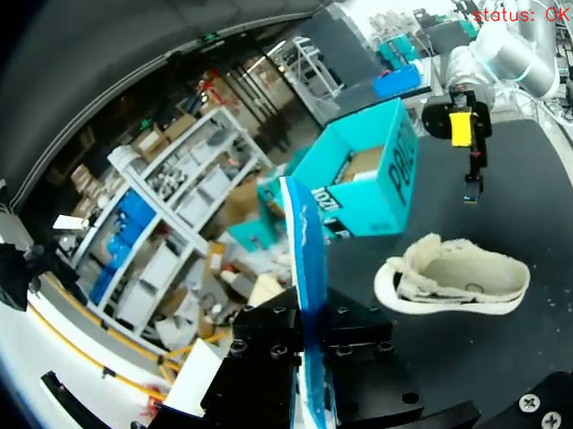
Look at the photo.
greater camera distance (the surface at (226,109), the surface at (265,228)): the surface at (226,109)
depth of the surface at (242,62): 3.2 metres
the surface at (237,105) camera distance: 2.4 metres
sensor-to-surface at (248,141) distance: 2.3 metres
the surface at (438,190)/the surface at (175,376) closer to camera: the surface at (438,190)
